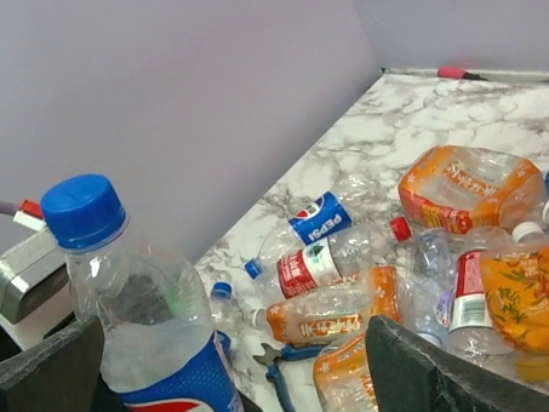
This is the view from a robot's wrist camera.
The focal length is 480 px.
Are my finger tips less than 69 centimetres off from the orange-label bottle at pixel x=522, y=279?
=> Yep
